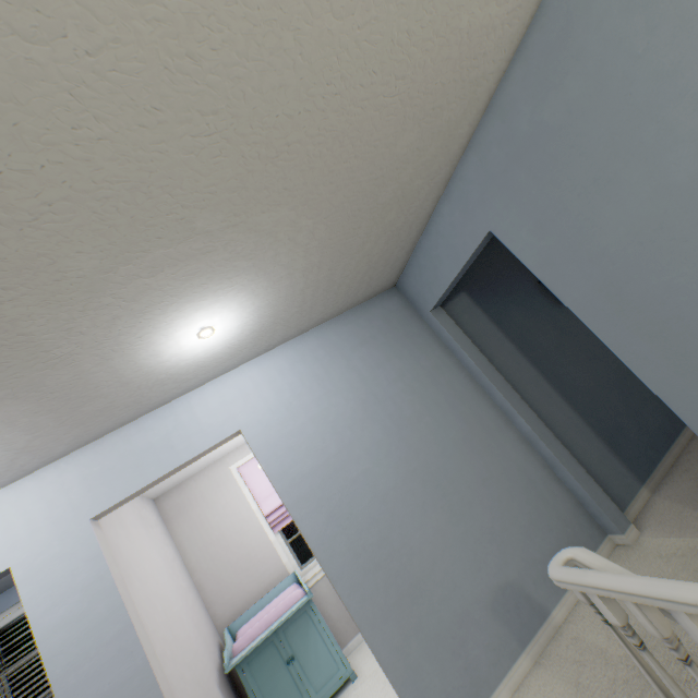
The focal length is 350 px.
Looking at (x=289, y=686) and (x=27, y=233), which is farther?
(x=289, y=686)

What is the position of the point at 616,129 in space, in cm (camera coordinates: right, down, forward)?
(109, -90, 143)

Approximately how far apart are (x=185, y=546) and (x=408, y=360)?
3.20 meters

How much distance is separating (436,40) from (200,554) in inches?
181

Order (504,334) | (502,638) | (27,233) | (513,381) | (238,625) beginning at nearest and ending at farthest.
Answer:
(27,233) → (502,638) → (513,381) → (504,334) → (238,625)

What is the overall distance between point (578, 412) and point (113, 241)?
10.8 ft

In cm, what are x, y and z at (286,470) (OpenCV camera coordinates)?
(-40, 78, 223)

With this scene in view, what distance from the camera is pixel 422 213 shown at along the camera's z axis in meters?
2.30

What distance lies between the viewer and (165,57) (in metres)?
0.84

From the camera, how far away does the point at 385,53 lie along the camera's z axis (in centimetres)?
119

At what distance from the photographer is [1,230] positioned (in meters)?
0.92

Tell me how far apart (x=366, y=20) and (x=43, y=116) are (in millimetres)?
924

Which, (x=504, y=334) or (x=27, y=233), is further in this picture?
(x=504, y=334)

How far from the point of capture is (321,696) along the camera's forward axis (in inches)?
120

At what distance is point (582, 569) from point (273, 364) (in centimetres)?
202

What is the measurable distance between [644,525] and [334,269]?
9.04 feet

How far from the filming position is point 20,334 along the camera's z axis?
47.4 inches

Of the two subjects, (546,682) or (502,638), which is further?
(502,638)

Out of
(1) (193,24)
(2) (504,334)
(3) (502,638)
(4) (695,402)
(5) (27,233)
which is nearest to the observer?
(1) (193,24)

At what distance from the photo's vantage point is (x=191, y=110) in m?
0.97

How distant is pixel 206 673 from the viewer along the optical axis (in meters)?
2.68

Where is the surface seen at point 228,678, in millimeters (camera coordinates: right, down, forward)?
(-1060, 2902, 3070)

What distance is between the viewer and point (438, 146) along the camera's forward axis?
5.94 ft
